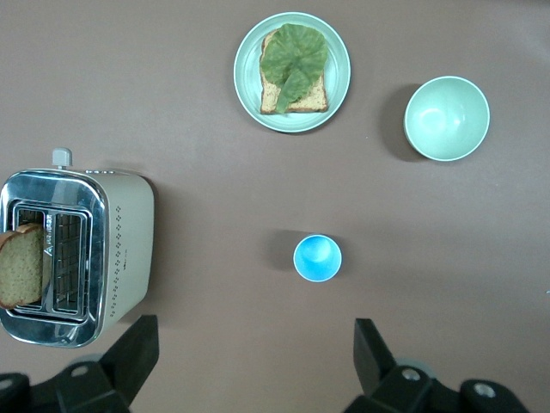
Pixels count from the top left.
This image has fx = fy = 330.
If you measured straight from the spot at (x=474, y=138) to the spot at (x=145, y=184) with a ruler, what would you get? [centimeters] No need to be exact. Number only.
57
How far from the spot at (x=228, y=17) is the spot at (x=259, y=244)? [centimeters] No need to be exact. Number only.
41
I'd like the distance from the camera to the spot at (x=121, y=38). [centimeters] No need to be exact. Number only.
60
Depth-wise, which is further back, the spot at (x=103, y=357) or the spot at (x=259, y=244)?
spot at (x=259, y=244)
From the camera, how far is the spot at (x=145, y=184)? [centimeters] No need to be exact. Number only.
59
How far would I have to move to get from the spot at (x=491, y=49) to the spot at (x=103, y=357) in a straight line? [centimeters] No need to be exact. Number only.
71
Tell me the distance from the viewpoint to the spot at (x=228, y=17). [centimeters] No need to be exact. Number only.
59
